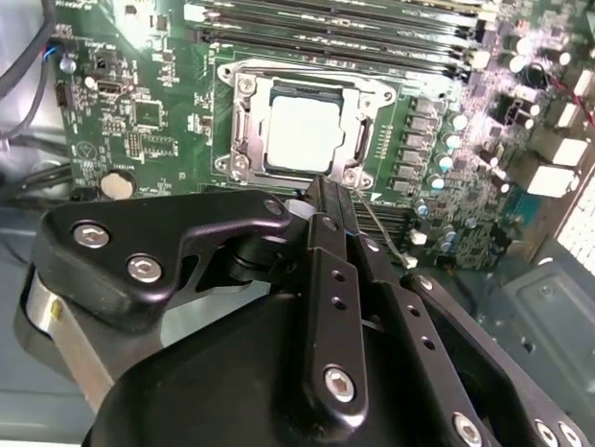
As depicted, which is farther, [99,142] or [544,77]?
[99,142]

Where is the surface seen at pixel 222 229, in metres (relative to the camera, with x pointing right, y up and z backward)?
(-0.018, -0.002, -0.094)

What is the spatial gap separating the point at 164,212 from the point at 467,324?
8.4 centimetres

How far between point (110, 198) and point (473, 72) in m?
0.23

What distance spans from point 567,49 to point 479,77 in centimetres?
5.7

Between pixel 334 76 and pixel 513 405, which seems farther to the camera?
pixel 334 76

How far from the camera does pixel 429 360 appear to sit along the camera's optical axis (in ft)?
0.25

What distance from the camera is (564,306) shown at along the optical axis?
7.99 inches

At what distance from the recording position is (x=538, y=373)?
19.7 cm

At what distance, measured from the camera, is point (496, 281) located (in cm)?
27.3

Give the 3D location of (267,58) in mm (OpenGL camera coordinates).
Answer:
(-16, 91, -208)

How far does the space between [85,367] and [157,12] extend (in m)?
0.19

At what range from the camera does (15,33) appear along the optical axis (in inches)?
8.41

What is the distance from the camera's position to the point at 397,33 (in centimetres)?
20.2

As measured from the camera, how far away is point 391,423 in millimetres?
68

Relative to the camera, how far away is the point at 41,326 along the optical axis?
7.6cm

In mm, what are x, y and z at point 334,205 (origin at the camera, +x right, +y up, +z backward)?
(14, 6, -139)

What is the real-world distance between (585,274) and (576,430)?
161mm

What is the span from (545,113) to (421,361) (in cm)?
21.8

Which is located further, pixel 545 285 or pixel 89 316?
pixel 545 285

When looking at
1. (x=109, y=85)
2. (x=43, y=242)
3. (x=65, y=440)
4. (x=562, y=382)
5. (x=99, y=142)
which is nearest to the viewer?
(x=43, y=242)

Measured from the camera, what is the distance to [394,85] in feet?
0.72

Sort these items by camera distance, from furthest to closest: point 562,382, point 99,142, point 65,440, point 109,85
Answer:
point 99,142 → point 109,85 → point 562,382 → point 65,440
